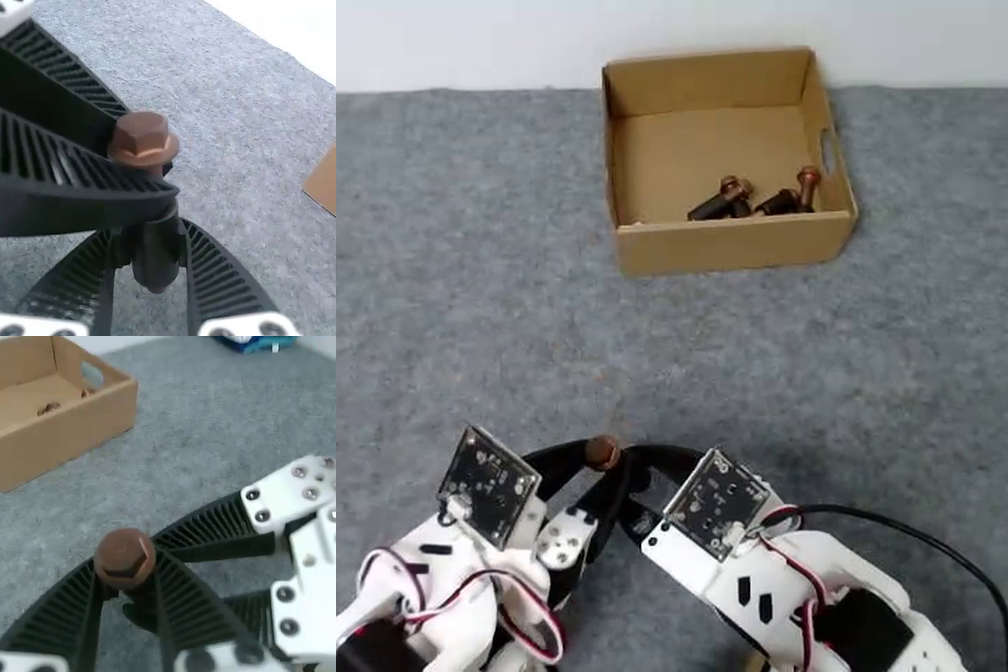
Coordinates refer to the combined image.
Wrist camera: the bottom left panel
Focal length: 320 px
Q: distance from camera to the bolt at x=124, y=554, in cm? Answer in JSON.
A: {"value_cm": 11}
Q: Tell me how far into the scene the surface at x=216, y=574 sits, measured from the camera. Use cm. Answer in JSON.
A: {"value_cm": 27}
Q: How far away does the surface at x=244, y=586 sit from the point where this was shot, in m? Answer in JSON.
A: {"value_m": 0.27}
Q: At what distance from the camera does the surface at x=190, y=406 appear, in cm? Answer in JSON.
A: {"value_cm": 43}
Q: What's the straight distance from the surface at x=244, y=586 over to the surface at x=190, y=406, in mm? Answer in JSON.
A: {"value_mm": 256}
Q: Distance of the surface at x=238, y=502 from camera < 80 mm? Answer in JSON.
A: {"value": false}
